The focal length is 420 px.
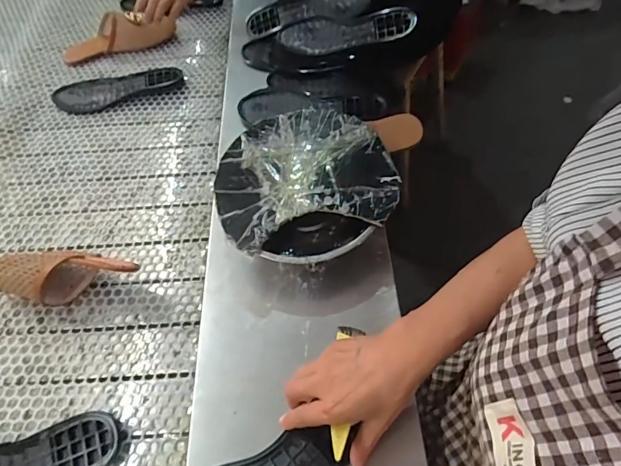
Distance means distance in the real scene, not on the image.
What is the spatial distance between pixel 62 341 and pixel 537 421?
55.2cm

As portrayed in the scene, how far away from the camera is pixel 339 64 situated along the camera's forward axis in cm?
77.0

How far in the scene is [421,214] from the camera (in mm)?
2035

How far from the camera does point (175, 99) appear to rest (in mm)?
811

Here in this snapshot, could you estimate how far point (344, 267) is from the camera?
56.8 cm

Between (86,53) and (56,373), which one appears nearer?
(56,373)

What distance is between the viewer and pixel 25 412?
512 mm

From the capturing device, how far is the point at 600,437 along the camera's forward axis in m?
0.23

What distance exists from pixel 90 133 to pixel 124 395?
0.49 m

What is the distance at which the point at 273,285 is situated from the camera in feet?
1.83

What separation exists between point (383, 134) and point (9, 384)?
0.60m

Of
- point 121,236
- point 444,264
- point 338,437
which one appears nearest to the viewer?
point 338,437

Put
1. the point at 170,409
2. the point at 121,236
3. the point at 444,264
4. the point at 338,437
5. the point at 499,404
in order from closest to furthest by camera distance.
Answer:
the point at 499,404 < the point at 338,437 < the point at 170,409 < the point at 121,236 < the point at 444,264

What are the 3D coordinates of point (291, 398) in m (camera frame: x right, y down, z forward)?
(-0.019, 0.167, 0.432)

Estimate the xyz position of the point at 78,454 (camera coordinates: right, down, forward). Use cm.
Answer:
(-25.6, 24.4, 47.4)

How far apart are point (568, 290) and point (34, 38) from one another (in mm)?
1154

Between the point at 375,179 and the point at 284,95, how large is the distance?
285mm

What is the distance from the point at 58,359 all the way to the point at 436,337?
0.47 meters

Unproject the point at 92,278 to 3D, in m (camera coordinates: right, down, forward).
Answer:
(-0.313, 0.065, 0.610)

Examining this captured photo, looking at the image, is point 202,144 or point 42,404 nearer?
point 42,404

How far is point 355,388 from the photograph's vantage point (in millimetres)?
386

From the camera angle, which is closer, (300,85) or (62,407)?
(62,407)

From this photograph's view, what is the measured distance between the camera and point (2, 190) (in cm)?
71.1
